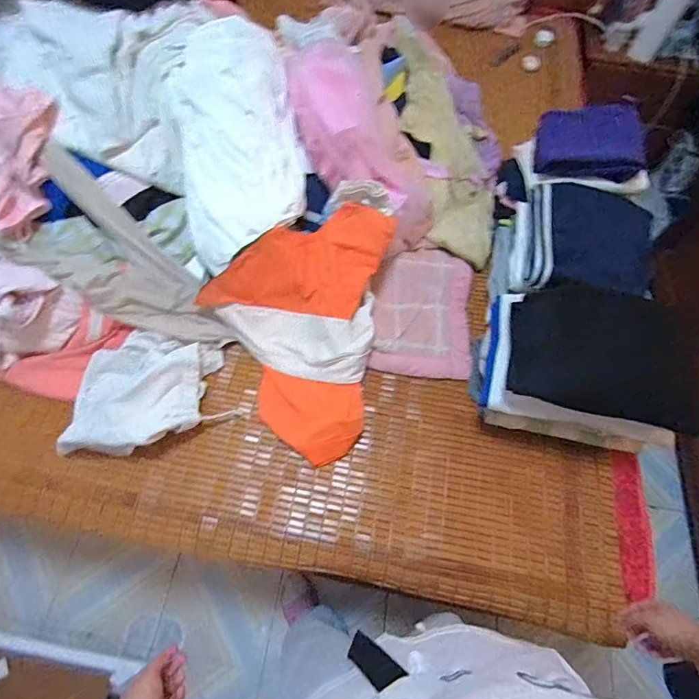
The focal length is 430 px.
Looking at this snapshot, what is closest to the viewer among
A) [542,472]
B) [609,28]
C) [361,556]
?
[361,556]

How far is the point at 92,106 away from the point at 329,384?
2.467 feet

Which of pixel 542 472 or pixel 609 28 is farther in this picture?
pixel 609 28

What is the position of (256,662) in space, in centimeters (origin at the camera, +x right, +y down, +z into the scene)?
(-24.7, 83.2, 116.6)

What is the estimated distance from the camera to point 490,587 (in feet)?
2.638

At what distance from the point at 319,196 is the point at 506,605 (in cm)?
92.4

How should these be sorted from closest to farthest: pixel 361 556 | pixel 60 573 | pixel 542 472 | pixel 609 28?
pixel 361 556
pixel 542 472
pixel 60 573
pixel 609 28

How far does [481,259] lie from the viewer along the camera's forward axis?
109.6 centimetres

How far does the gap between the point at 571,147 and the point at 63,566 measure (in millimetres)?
1726

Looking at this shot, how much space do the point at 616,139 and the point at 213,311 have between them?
96.6cm

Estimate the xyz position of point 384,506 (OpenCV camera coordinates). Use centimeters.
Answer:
(6.8, 30.5, 85.1)

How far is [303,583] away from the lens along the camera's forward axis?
47.68 inches

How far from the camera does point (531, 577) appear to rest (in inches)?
31.76

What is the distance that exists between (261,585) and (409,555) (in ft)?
1.960

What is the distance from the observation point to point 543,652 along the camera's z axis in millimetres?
506

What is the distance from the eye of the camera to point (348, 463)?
0.892m

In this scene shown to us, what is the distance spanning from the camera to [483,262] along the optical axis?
43.20 inches

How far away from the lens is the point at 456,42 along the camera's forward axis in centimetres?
160.0

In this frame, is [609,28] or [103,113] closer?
[103,113]

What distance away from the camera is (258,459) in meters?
0.893

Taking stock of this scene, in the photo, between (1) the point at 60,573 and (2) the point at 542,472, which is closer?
(2) the point at 542,472

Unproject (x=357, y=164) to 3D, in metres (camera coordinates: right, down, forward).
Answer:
(0.016, -0.412, 0.959)

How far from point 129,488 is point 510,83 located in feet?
5.716
